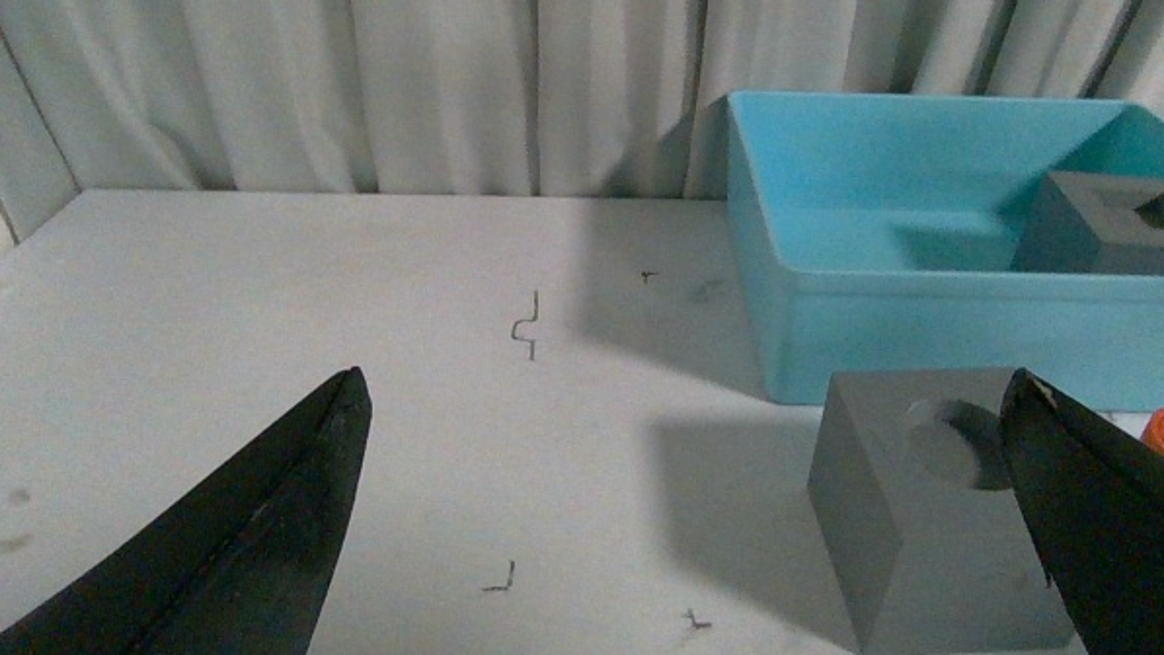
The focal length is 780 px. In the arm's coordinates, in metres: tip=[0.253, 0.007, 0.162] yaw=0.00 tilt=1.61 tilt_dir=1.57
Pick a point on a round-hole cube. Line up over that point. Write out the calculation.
Round-hole cube: pixel (911, 535)
Going straight down, the gripper lands: below the picture
Error right in the picture ≈ 0.116 m
Error up in the picture ≈ 0.122 m
Picture right, in the arm's axes = (cos(yaw), sin(yaw)) = (cos(0.00), sin(0.00)) = (1.000, 0.000)
Picture up, in the arm's axes = (-sin(yaw), cos(yaw)) = (0.000, 1.000)
Move = error right * picture right + error up * picture up = 0.116 * (1.000, 0.000) + 0.122 * (0.000, 1.000) = (0.116, 0.122) m
Goal = tip + move = (0.253, 0.007) + (0.116, 0.122) = (0.369, 0.129) m
Distance to move = sqrt(0.116^2 + 0.122^2) = 0.168 m
Lined up already (within 0.02 m)? 0.168 >= 0.02, so no
